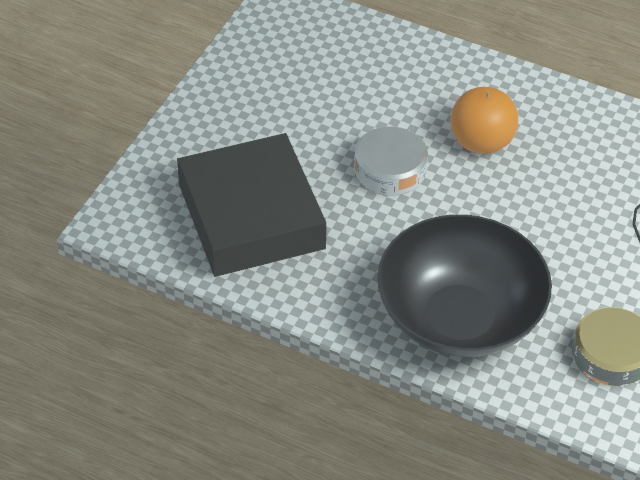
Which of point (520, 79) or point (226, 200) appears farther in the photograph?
point (520, 79)

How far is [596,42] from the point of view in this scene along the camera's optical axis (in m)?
3.133

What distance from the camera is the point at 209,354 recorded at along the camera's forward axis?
2648 mm

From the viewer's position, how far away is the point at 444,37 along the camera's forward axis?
6.842 ft

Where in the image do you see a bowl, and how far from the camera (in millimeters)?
(464, 284), 1822 millimeters

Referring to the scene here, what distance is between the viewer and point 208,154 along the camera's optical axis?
1885 mm

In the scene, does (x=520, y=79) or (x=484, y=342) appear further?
(x=520, y=79)

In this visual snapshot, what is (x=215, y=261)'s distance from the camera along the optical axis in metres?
1.809

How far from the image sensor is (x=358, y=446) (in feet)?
8.331

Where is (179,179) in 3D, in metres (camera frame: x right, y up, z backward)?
(-0.162, 0.070, -1.903)

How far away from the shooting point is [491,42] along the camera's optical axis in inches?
123.18

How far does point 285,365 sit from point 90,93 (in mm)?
712

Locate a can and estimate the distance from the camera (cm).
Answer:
(608, 346), 173.2 cm

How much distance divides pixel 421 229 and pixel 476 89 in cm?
21.5

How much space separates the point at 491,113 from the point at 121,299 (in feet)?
3.280

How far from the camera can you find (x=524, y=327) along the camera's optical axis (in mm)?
1755

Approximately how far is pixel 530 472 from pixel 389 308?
2.785ft

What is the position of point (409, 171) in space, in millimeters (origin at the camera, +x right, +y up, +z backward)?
(103, 78, -1889)

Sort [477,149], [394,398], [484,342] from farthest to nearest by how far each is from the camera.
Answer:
[394,398], [477,149], [484,342]
